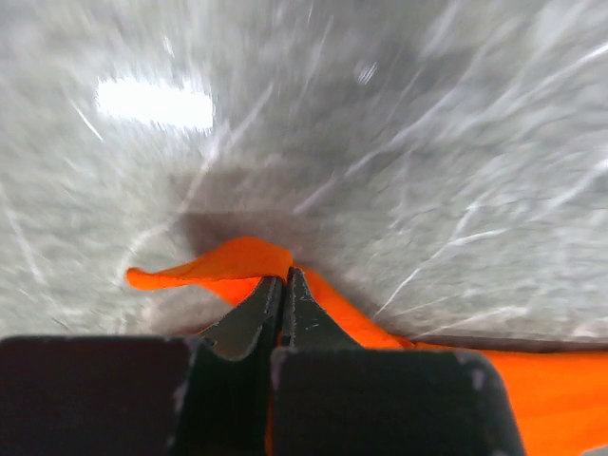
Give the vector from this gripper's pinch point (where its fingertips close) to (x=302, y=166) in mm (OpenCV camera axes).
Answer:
(6, -44, 7)

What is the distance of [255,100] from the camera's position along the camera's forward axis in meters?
0.14

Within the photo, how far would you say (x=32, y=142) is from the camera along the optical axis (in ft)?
0.46

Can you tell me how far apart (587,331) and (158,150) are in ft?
0.96

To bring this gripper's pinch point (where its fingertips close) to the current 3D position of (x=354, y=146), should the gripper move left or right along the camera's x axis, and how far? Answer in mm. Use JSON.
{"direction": "right", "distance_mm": 27}

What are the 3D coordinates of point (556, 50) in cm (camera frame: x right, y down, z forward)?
(9.4, -6.6, 13.6)

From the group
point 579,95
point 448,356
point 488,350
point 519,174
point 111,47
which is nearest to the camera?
point 448,356

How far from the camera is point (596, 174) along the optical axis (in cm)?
17.2

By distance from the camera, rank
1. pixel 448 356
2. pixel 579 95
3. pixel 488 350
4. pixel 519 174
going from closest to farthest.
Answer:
1. pixel 448 356
2. pixel 579 95
3. pixel 519 174
4. pixel 488 350

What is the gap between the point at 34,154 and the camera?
0.469ft

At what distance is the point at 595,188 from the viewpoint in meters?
0.18

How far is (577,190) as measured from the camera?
0.581ft

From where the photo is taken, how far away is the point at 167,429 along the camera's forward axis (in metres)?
0.03

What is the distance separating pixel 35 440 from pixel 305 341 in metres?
0.05

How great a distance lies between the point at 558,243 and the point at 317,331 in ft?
0.58

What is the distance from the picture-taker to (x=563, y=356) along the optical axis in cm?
26.2

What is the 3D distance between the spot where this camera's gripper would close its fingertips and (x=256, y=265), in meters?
0.02

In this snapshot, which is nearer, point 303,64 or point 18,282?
point 303,64

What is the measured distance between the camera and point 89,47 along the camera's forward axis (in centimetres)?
12.2

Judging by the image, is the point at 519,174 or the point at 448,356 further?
the point at 519,174

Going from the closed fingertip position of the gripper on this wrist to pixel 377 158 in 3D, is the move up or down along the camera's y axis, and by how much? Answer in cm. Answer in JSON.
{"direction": "up", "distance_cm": 4.8}

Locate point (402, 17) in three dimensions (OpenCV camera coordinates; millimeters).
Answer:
(34, -72, 125)

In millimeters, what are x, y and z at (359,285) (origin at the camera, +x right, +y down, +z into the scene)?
(31, 30, 205)

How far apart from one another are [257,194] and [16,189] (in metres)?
0.10

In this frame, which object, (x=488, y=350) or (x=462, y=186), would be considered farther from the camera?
(x=488, y=350)

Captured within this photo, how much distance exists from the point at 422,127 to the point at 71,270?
17.5 cm

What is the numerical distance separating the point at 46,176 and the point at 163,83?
6.5 centimetres
